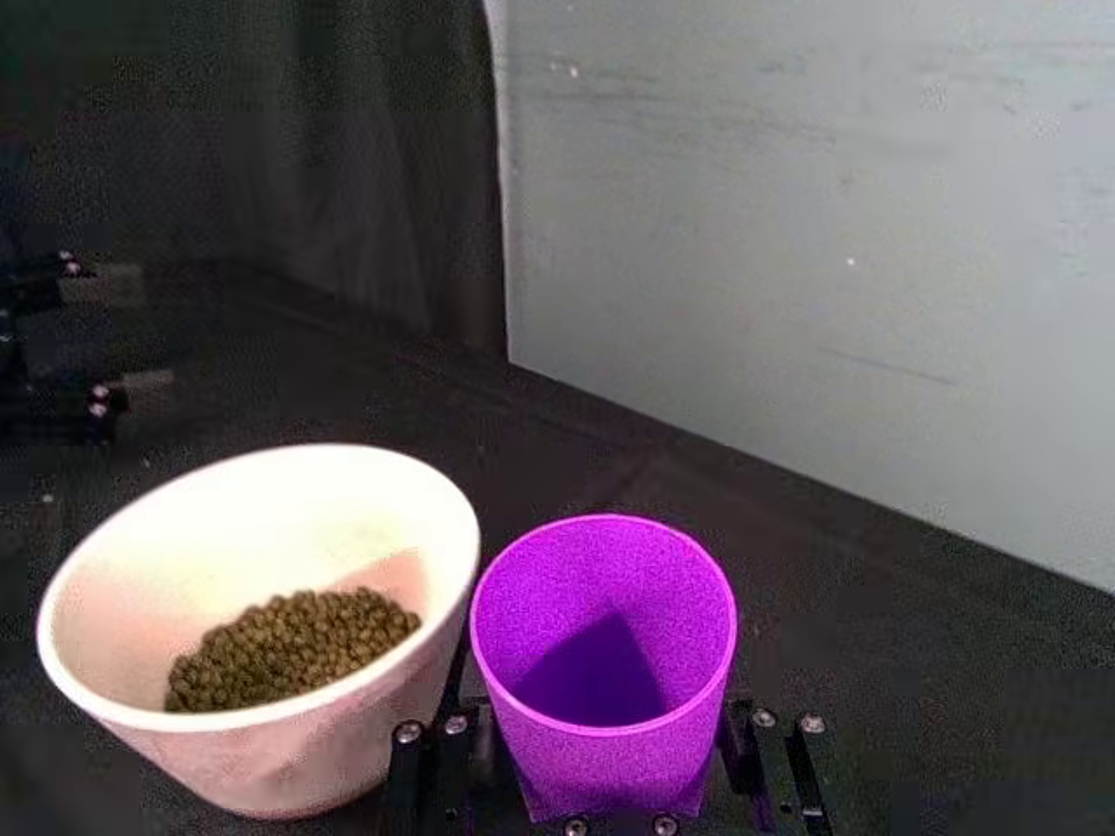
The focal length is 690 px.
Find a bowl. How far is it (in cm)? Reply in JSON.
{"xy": [284, 521], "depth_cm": 28.2}
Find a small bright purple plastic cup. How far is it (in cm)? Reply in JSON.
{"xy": [601, 626], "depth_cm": 16.6}
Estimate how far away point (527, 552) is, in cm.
15.7
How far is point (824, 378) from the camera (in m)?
0.68
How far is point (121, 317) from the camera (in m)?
0.61
